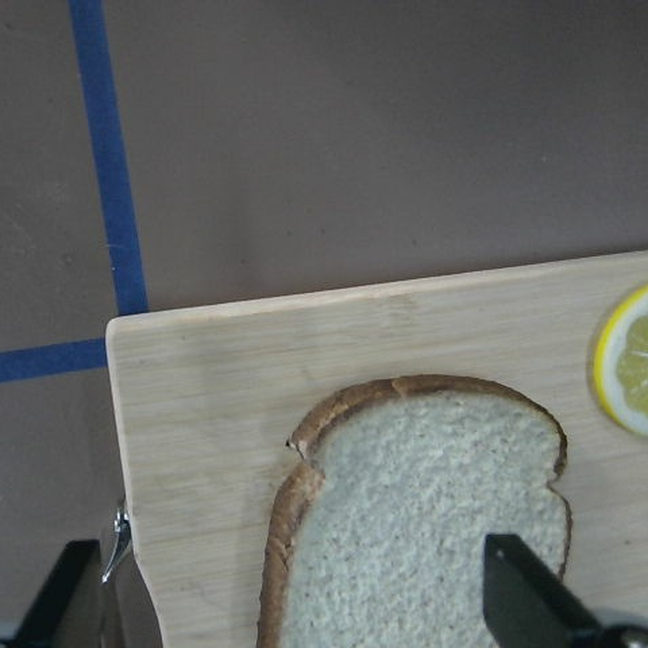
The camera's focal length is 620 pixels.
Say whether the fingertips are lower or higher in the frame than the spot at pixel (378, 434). lower
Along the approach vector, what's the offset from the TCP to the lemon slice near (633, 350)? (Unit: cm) 6.5 cm
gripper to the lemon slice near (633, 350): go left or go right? right
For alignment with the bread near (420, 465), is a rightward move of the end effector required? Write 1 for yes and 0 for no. 1
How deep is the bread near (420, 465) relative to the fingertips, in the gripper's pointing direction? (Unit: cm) 4.6 cm
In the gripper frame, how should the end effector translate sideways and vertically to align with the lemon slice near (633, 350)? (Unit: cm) right: 12.7 cm, up: 4.4 cm
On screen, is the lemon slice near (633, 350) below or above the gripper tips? above
